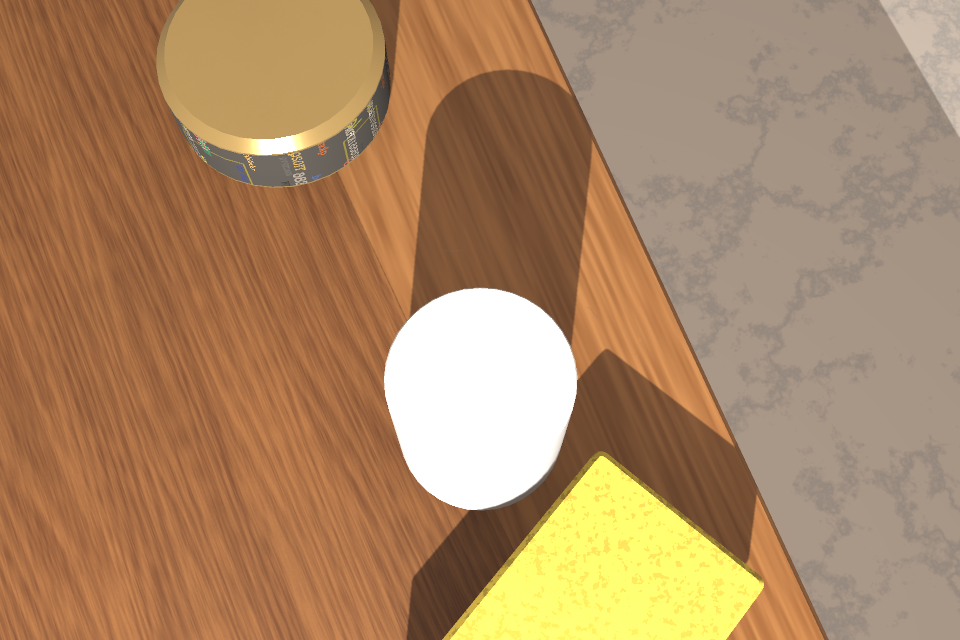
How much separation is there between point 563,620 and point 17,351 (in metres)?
0.221

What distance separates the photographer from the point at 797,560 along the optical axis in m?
1.157

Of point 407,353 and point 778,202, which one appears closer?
point 407,353

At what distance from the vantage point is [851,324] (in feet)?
4.072

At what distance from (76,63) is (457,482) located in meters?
0.242

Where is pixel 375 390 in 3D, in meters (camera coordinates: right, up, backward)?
(-0.038, -0.026, -0.403)

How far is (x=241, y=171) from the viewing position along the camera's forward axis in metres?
0.415

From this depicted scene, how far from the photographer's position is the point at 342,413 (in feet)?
1.312

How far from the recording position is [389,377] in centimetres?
33.4

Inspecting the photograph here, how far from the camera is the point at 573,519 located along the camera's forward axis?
1.176 feet

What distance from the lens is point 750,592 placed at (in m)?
0.351

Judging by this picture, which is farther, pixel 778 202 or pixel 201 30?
pixel 778 202

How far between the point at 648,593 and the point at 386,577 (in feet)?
0.297

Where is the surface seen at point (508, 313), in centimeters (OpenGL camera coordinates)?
(0.9, 0.2, -34.1)

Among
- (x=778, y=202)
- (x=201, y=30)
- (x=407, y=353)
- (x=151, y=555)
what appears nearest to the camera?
(x=407, y=353)

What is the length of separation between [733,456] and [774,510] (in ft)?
2.702

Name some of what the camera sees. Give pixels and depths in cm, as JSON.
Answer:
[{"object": "cylinder", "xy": [480, 396], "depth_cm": 33.2}]

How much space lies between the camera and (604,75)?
1345mm
